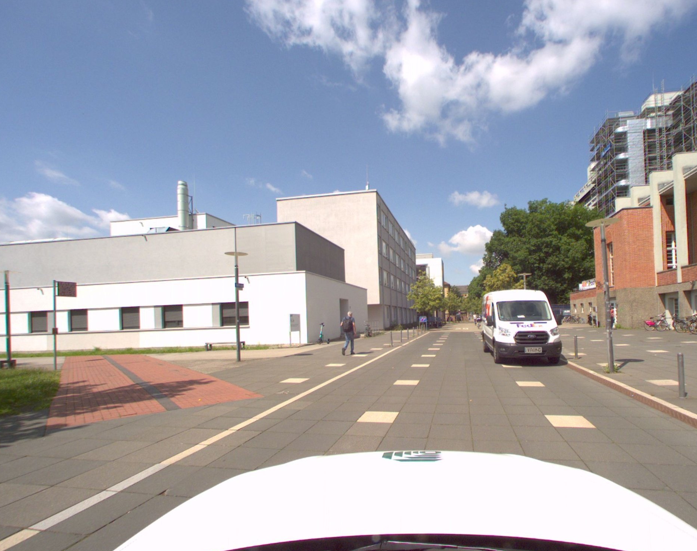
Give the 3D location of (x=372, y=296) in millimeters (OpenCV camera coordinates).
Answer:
(3008, 2421, 41104)

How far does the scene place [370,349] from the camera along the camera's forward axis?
654 inches

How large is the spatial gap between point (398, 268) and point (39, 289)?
3850 centimetres

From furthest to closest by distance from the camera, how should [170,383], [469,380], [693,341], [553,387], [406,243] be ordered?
1. [406,243]
2. [693,341]
3. [170,383]
4. [469,380]
5. [553,387]

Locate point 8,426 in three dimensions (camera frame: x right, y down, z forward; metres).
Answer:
(-4.78, 2.17, 5.84)

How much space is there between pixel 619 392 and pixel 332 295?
72.6 feet

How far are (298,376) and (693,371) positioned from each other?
974cm

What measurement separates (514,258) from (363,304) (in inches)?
1217

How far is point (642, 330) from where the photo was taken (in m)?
21.3

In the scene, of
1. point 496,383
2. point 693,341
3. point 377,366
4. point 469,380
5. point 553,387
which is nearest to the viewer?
point 553,387

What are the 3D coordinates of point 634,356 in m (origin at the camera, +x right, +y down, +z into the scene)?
(9.27, 2.54, 10.18)

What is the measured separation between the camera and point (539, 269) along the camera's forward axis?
52.9m

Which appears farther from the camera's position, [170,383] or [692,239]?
[692,239]

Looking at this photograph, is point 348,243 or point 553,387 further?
point 348,243

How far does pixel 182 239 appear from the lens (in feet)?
92.9

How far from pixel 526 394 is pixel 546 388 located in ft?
2.98

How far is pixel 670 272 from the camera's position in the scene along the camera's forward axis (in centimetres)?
2183

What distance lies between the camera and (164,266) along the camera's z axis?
28581mm

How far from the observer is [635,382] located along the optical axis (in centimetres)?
663

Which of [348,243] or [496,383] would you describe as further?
[348,243]

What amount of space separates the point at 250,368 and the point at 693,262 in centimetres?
3024

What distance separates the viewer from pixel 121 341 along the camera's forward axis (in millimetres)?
26410

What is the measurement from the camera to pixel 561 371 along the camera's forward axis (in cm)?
860
